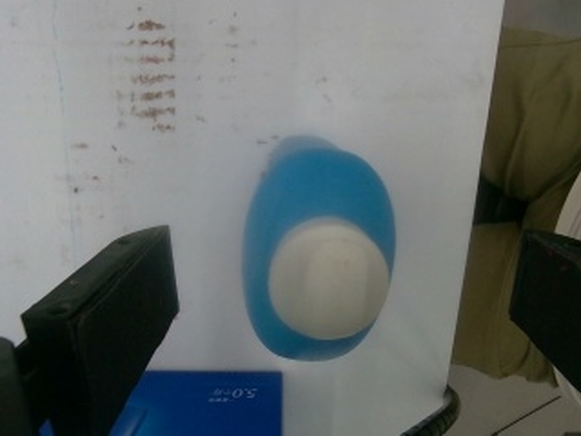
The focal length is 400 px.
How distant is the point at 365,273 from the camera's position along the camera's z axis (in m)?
0.095

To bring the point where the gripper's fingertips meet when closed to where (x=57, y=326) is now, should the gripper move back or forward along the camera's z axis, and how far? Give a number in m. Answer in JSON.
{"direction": "back", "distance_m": 0.052}

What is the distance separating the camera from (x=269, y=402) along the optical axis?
29.2 centimetres

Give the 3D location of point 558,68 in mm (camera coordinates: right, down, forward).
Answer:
(259, -145, 370)

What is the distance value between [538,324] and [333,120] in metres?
0.216

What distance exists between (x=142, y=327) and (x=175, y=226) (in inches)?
8.51

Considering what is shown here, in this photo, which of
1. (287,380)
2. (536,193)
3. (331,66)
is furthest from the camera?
(536,193)

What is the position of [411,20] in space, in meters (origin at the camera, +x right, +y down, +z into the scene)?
(0.082, -0.134, 0.265)

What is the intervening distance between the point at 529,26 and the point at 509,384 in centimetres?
92.6

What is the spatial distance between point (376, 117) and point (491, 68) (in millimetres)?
88

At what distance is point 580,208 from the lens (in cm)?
37.0

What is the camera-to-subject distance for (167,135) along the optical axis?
0.278m

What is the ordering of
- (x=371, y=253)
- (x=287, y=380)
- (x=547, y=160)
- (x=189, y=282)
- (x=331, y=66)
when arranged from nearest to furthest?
(x=371, y=253), (x=331, y=66), (x=189, y=282), (x=287, y=380), (x=547, y=160)

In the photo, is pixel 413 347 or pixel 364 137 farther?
pixel 413 347

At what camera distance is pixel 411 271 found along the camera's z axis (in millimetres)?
304

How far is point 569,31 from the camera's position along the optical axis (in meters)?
0.903

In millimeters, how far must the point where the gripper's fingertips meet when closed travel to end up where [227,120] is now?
189

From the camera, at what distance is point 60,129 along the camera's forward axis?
275mm

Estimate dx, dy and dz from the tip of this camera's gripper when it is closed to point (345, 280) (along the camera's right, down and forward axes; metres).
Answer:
(0.000, 0.007, -0.018)

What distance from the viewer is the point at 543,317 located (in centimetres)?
8.3

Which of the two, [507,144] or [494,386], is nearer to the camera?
[507,144]

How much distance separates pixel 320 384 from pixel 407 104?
0.230 m

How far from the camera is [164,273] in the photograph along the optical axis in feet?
0.307

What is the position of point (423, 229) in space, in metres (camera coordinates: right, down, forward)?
(0.102, 0.009, 0.297)

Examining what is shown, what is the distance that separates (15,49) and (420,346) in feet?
1.190

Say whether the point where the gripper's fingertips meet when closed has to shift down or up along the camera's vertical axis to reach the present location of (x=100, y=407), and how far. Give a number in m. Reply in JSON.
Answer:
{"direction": "down", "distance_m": 0.025}
